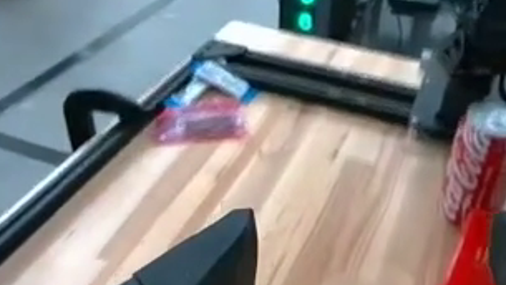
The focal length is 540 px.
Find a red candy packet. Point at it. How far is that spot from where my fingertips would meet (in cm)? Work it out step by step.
Where the fingertips would meet: pixel (379, 239), depth ≈ 11.0 cm
Red candy packet: pixel (206, 121), depth ≈ 66.6 cm
Ahead = object depth - fingertip depth = 66.6 - 11.0 = 55.6 cm
Right of the fingertips ≈ -16.3 cm
Down from the fingertips ≈ -4.9 cm
Straight-line distance = sqrt(ahead^2 + right^2 + down^2) = sqrt(55.6^2 + (-16.3)^2 + (-4.9)^2) = 58.1 cm
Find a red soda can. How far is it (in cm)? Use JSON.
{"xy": [490, 131], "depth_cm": 48.7}
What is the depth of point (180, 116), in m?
0.66
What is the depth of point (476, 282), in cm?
49.1
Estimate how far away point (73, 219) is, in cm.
52.7
